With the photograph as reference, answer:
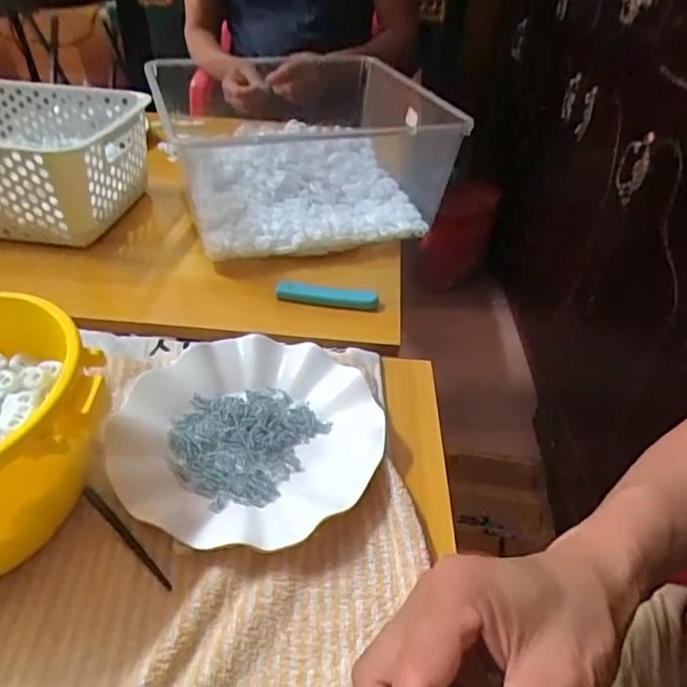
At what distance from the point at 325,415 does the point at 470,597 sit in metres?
0.208

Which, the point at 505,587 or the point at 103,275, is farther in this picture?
the point at 103,275

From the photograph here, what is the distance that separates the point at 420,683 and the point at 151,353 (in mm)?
342

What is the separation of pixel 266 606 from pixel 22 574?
0.142 metres

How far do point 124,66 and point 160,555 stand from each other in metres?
2.022

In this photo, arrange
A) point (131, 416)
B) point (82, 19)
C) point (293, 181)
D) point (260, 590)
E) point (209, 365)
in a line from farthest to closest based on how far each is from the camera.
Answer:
point (82, 19) > point (293, 181) > point (209, 365) > point (131, 416) > point (260, 590)

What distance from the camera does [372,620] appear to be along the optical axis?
0.315 m

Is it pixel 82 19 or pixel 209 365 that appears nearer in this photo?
pixel 209 365

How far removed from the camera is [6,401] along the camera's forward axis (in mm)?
343

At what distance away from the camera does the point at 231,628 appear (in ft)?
0.986

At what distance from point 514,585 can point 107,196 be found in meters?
0.560

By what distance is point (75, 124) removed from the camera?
0.720 metres

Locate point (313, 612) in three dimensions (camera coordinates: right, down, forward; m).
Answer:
(-0.017, 0.150, 0.318)

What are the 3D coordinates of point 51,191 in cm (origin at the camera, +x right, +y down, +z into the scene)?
(-29.0, -15.1, 56.5)

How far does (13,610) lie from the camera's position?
1.017ft

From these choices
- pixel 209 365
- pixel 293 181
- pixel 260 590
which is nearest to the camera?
pixel 260 590

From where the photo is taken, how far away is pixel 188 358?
447 millimetres

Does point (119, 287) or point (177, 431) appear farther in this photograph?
point (119, 287)

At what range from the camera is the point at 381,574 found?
1.106 ft

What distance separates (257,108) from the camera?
1.045 m

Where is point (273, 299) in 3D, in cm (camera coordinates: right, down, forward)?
(-6.9, -4.3, 56.1)

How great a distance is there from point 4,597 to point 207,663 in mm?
123

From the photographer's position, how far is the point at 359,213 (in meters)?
0.685
